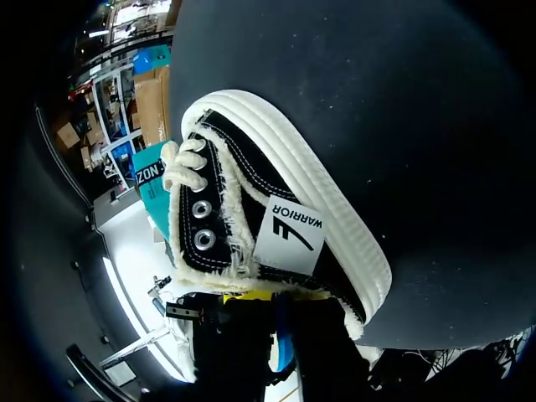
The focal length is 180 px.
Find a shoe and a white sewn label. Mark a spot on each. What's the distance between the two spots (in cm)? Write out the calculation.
Shoe: pixel (243, 158), depth ≈ 10.4 cm
White sewn label: pixel (291, 234), depth ≈ 9.0 cm
Offset across the image ≈ 5.3 cm
Depth offset = 10.4 − 9.0 = 1.4 cm
Total distance = √(offset across the image² + depth offset²) = √(5.3² + 1.4²) = 5.5 cm
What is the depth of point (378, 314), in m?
0.134
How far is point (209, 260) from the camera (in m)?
0.074
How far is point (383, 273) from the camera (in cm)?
9.8
